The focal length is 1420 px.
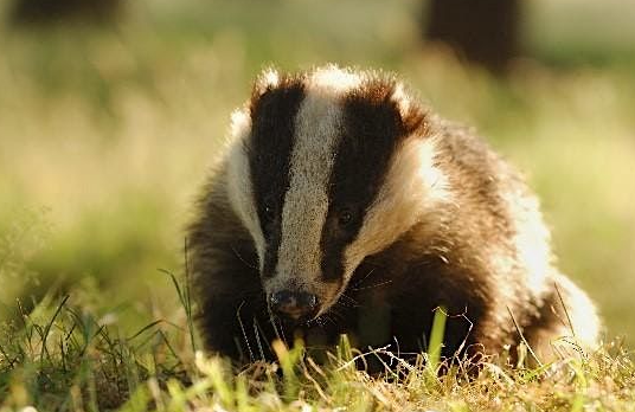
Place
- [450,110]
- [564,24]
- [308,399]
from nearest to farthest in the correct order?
[308,399] → [450,110] → [564,24]

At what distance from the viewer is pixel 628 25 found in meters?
16.0

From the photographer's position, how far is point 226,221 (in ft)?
14.2

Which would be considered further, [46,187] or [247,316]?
[46,187]

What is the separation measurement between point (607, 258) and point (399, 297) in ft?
12.0

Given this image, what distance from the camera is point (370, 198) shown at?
13.0 feet

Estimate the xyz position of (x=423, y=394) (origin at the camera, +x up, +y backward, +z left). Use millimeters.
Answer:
(-440, -3294, -247)

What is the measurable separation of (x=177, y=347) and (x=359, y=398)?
4.91 ft

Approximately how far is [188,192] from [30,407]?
5.06 m

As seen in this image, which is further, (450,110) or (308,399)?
(450,110)

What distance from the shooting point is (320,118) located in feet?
13.2

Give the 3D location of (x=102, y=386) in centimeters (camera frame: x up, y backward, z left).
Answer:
(-42, -327, 50)

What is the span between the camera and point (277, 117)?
4.09 m

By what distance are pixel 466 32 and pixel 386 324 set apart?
7878 millimetres

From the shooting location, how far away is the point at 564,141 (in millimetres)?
8933

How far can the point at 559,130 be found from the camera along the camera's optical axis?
9.20 metres

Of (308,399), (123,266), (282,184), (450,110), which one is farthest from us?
(450,110)

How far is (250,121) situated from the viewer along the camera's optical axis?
4.27 metres

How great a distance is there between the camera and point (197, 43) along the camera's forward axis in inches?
474

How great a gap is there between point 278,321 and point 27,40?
8268 mm

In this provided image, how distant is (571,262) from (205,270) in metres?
3.66

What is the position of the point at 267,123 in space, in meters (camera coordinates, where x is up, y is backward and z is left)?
(0.24, -4.11, 0.15)

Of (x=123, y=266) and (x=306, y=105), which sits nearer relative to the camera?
(x=306, y=105)
